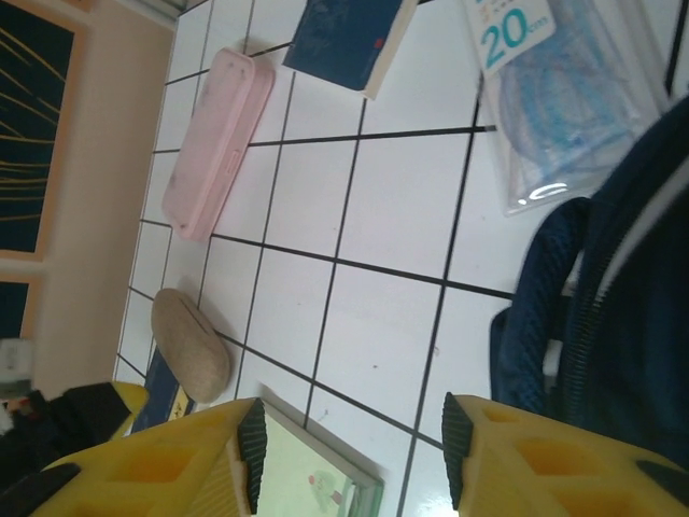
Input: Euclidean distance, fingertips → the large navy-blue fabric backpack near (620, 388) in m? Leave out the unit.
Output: 0.163
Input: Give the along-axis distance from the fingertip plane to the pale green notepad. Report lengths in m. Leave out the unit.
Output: 0.143
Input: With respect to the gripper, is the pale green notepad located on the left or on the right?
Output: left
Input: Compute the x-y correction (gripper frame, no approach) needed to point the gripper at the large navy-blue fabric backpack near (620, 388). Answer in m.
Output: 0.125 right; 0.066 down
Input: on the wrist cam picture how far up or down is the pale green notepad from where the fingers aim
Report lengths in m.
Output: 0.216 down
